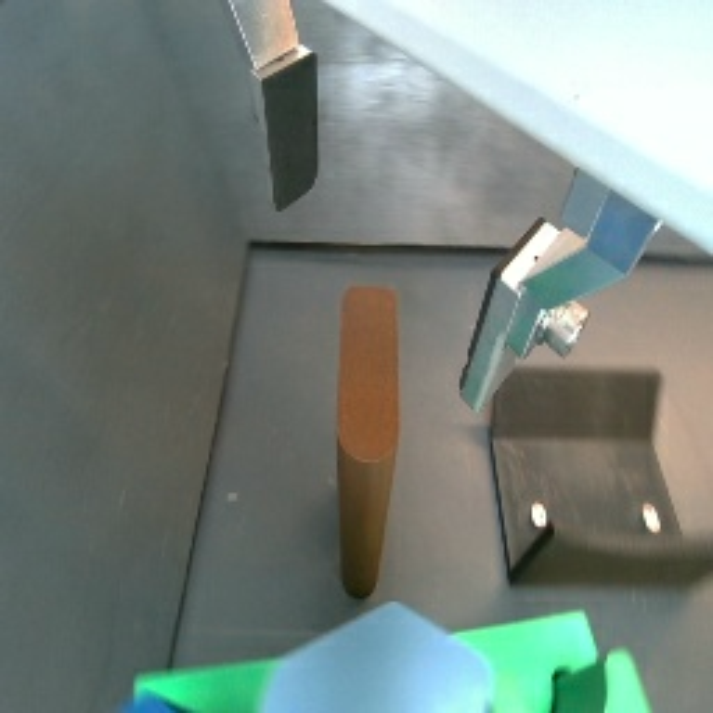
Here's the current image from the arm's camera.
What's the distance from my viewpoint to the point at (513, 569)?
Approx. 27.4 centimeters.
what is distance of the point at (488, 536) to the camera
Approx. 29.6 centimeters.
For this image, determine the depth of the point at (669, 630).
Approx. 27.0 centimeters.
